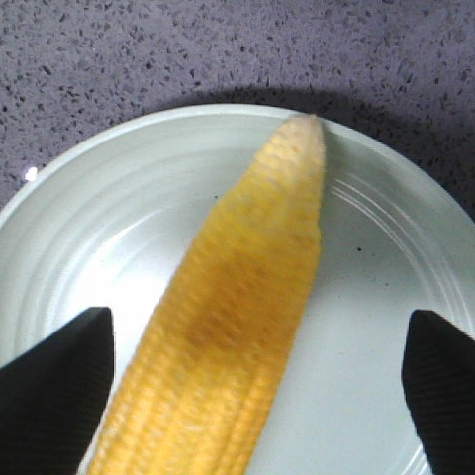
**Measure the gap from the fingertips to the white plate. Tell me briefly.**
About 3.5 inches.

